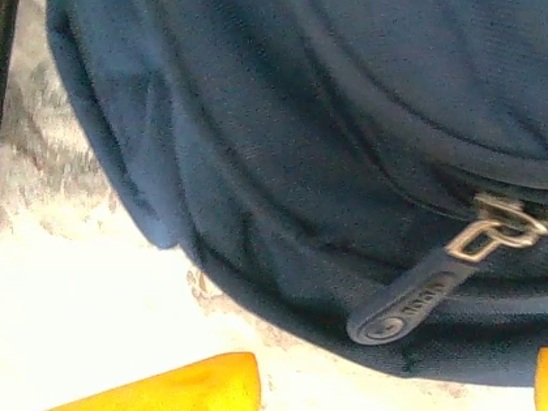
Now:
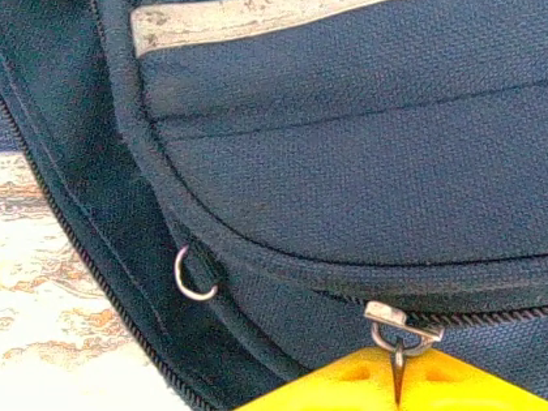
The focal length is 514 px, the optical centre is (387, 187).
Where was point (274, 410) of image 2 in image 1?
on the gripper
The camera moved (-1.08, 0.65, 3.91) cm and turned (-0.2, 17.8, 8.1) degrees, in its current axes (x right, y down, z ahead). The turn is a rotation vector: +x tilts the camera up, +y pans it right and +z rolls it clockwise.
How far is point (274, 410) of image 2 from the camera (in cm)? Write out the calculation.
Same point in image 1: it moves with the camera, so can't triangulate
Depth ≈ 6.9 cm
